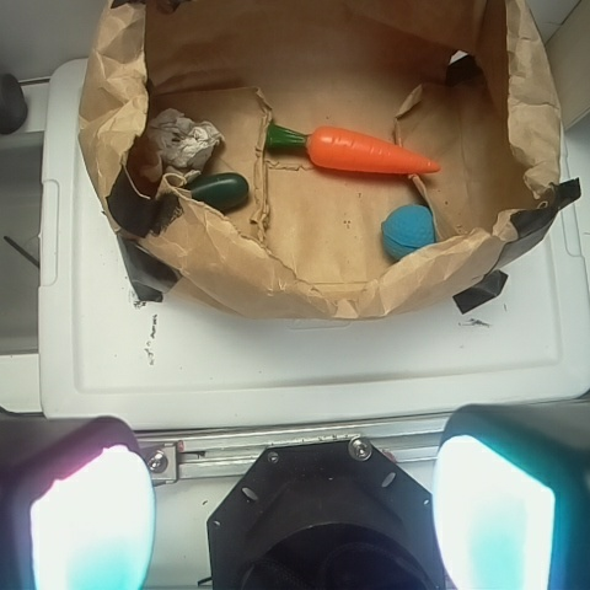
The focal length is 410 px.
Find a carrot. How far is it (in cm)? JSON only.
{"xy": [334, 148], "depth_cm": 28.5}
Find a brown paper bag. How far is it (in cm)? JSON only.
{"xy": [366, 66], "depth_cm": 29.8}
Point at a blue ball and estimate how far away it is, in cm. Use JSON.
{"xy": [408, 228], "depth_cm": 26.8}
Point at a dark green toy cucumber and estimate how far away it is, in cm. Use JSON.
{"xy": [223, 191], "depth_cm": 28.7}
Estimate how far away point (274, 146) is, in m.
0.302
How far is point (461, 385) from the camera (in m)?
0.290
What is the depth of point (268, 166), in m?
0.303
